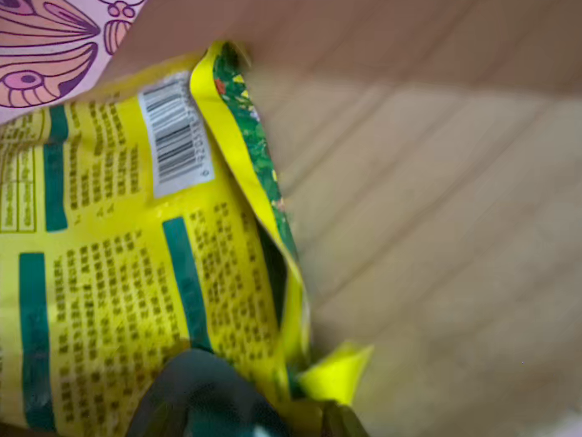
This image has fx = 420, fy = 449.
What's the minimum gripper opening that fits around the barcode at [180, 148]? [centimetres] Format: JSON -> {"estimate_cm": 1.6}
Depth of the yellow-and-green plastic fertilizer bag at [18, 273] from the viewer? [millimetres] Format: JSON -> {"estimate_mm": 109}
